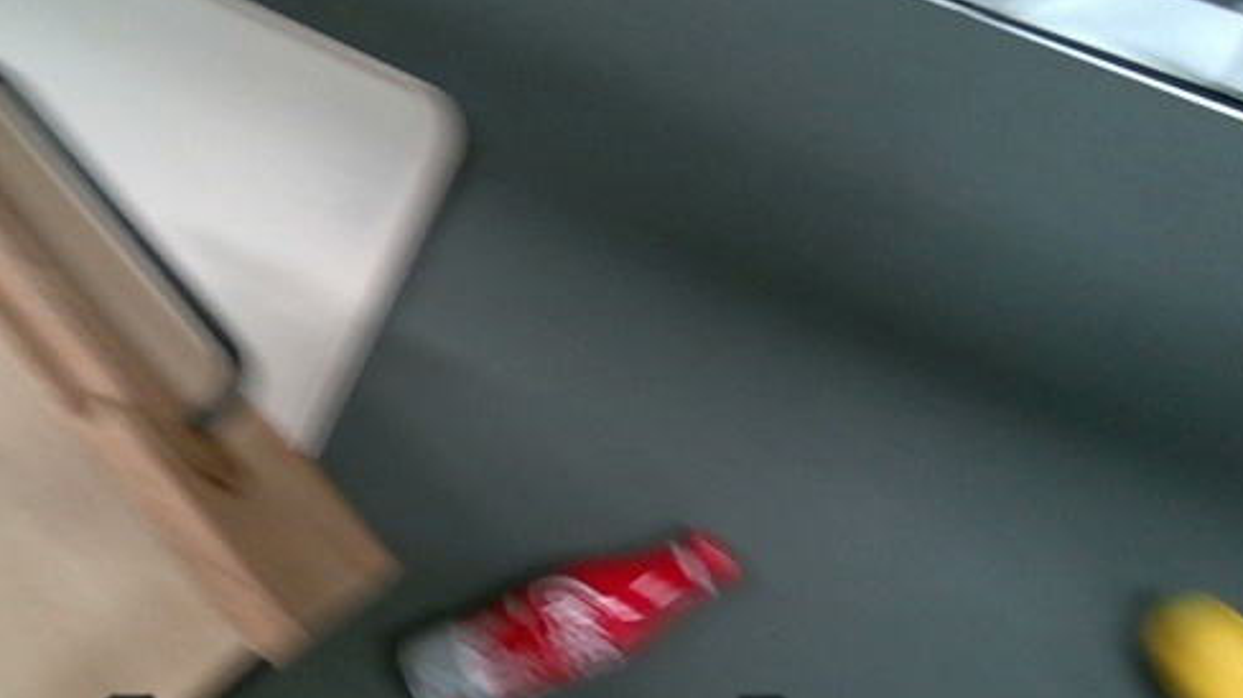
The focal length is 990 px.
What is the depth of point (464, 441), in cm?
59.2
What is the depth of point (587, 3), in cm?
58.5
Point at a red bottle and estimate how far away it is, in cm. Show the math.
Pixel: (584, 617)
Edges: (416, 697), (730, 551)
Size in the image = √((730 - 416)² + (697 - 551)²) = 346 px
Actual size ≈ 19.4 cm
Depth = focal length · actual size / size in the image = 990 · 19.4 / 346 = 55.5 cm
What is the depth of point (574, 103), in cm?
58.6
